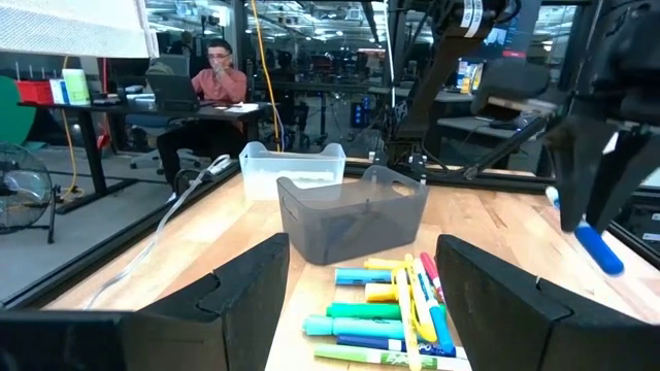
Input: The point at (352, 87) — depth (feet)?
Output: Around 11 ft
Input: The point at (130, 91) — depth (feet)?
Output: Around 9 ft
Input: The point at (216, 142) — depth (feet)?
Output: Around 9 ft
